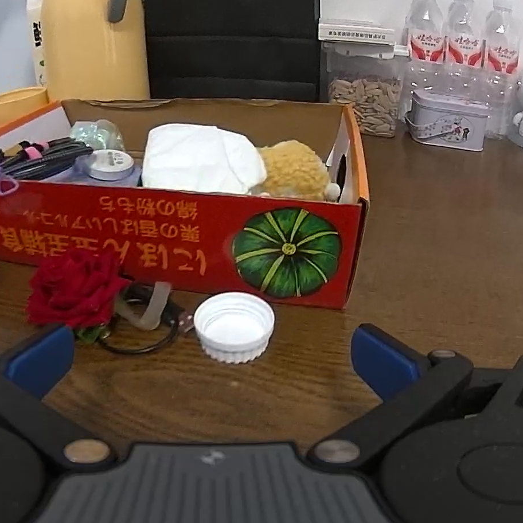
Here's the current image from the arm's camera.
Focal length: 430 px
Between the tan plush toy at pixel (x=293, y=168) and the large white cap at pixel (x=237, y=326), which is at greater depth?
Of the tan plush toy at pixel (x=293, y=168) and the large white cap at pixel (x=237, y=326), the more distant from the viewpoint is the tan plush toy.
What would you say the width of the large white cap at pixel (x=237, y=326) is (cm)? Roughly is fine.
The span of the large white cap at pixel (x=237, y=326) from edge to edge is 4 centimeters.
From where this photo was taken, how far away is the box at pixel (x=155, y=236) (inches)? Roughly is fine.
Along the camera's viewing axis, the box at pixel (x=155, y=236) is 10 inches out.
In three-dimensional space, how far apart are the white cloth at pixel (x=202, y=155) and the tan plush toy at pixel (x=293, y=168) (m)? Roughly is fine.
The straight-line distance between the white cloth at pixel (x=202, y=155) and the tan plush toy at pixel (x=293, y=168) is 0.07 meters.
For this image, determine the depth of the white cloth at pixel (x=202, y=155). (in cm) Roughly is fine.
Relative to the camera, the white cloth at pixel (x=202, y=155) sits at a depth of 28 centimeters.
